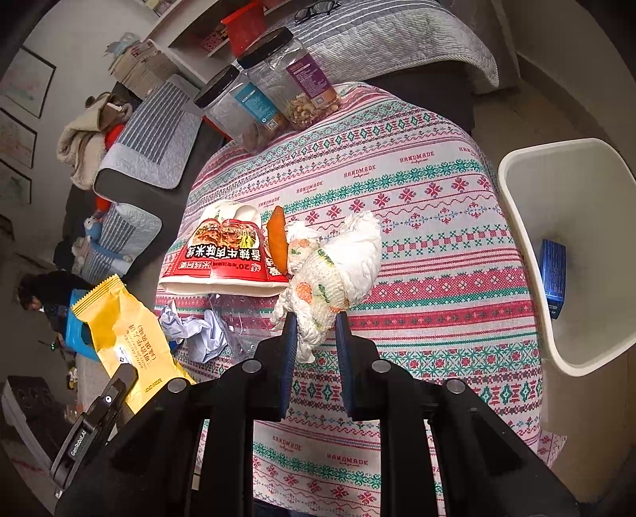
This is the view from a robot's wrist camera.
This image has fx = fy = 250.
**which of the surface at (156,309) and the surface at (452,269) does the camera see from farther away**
surface at (156,309)

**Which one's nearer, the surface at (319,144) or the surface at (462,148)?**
surface at (462,148)

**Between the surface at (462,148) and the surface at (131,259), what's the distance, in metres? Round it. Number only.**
1.44

